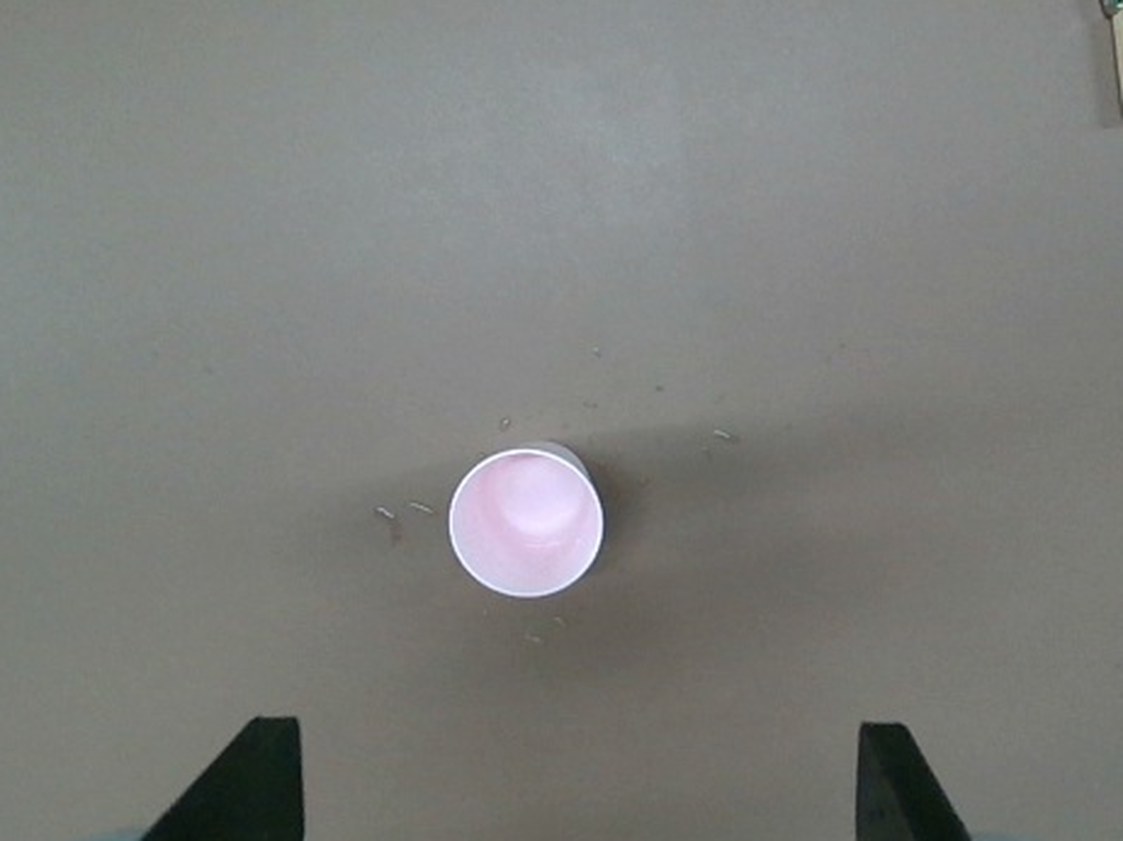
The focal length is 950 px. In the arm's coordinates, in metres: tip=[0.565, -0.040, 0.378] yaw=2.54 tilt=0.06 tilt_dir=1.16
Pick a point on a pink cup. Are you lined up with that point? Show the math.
Pink cup: pixel (526, 516)
Spot straight below the gripper: (619, 399)
Gap right in the picture ≈ -0.055 m
Gap up in the picture ≈ -0.066 m
Picture right, in the arm's axes = (cos(yaw), sin(yaw)) = (cos(2.54), sin(2.54)) = (-0.824, 0.566)
Picture up, in the arm's axes = (-sin(yaw), cos(yaw)) = (-0.566, -0.824)
Move = gap right × picture right + gap up × picture up = -0.055 × (-0.824, 0.566) + (-0.066) × (-0.566, -0.824) = (0.083, 0.023) m
Goal = tip + move = (0.565, -0.040) + (0.083, 0.023) = (0.648, -0.017) m
Distance to move = √(0.083² + 0.023²) = 0.086 m
Lined up (within 0.02 m)? 0.086 ≥ 0.02, so no
